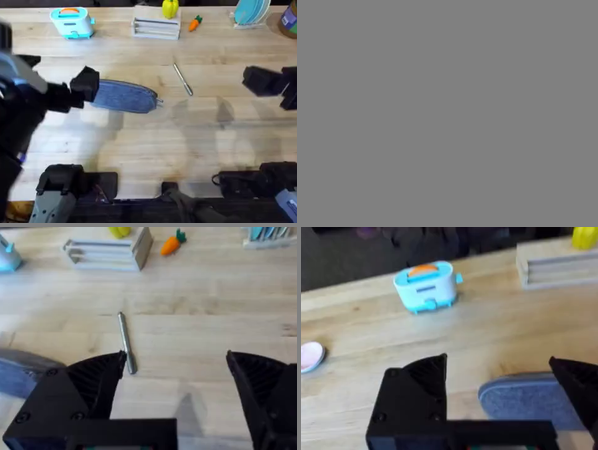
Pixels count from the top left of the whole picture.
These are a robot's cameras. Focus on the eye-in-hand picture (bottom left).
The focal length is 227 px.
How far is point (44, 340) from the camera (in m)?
0.490
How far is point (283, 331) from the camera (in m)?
0.409
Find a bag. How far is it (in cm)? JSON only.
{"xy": [10, 369], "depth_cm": 37.0}
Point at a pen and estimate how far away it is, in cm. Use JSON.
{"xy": [126, 344], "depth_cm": 44.4}
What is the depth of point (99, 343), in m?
0.464
